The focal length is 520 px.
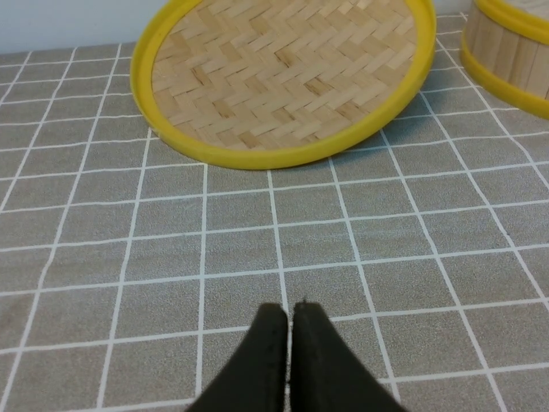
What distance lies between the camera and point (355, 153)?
0.39 meters

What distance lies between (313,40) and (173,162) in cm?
16.6

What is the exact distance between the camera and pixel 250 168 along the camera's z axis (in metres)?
0.38

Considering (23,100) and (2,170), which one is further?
(23,100)

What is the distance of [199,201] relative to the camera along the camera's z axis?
0.36m

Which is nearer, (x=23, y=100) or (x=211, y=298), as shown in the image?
(x=211, y=298)

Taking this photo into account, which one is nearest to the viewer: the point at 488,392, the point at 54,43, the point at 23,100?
the point at 488,392

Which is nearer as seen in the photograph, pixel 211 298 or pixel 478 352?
pixel 478 352

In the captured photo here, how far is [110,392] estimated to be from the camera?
0.25m

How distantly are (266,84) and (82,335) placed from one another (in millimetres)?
251

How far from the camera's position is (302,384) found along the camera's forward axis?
90mm

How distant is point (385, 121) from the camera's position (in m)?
0.38

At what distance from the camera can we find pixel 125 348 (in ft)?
0.89

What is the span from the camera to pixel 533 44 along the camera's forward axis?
0.40 m

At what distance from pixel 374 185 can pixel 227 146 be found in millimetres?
115

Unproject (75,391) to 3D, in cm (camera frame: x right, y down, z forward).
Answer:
(-9.7, 9.0, 25.3)

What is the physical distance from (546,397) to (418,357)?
0.193 feet

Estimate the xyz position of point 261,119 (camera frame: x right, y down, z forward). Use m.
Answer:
(-0.011, -0.069, 0.413)

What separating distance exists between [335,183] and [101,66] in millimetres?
300

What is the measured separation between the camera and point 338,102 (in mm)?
406

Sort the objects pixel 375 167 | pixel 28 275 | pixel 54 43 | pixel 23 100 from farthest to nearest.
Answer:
pixel 54 43
pixel 23 100
pixel 375 167
pixel 28 275

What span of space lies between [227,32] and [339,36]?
0.336ft

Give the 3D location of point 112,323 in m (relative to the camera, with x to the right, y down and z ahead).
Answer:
(-0.088, 0.064, 0.283)
